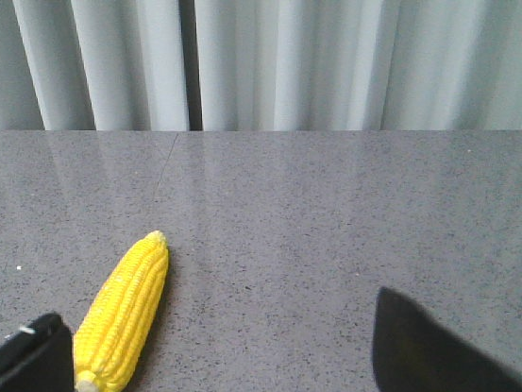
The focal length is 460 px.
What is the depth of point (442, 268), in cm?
45.2
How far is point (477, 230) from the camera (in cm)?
50.1
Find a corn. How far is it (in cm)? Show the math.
Pixel: (109, 339)
Opposite edges: (92, 303), (150, 324)
Size in the image = sqrt((150 - 92)^2 + (324 - 303)^2) = 62 px
Real size ≈ 4.8 cm
Depth = focal length * real size / size in the image = 460 * 4.8 / 62 = 35.6 cm
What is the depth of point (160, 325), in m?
0.404
